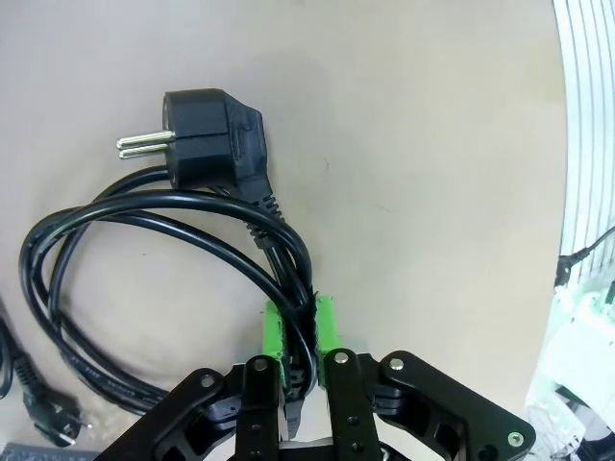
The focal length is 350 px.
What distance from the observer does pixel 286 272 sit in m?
0.136

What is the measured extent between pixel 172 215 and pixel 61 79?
89 millimetres

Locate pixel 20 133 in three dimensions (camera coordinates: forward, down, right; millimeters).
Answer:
(127, -52, -146)

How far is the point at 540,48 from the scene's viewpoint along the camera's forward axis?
15.0 centimetres

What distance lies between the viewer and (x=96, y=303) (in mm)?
165

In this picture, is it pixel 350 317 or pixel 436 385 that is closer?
pixel 436 385

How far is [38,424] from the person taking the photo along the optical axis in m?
0.154

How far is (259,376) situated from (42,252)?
0.120 meters

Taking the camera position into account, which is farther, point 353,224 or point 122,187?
point 353,224

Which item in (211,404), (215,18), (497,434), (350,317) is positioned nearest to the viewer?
(497,434)

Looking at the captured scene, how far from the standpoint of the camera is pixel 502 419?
74 mm

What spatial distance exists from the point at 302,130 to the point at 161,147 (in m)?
0.064

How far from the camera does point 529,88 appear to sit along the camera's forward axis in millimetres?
158

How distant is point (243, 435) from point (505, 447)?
0.066 m

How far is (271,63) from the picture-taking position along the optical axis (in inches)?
5.46

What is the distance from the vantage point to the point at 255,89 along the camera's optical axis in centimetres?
14.2

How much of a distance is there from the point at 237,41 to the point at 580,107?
0.420m

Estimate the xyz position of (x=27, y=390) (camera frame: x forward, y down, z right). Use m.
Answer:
(0.159, 0.103, -0.187)

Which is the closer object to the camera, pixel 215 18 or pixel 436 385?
pixel 436 385

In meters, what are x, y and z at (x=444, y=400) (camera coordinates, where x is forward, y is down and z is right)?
(0.086, 0.046, 0.038)

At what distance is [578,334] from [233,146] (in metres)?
0.531

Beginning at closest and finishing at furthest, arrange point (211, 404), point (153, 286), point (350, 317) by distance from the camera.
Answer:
point (211, 404), point (153, 286), point (350, 317)

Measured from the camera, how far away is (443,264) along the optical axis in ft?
0.616
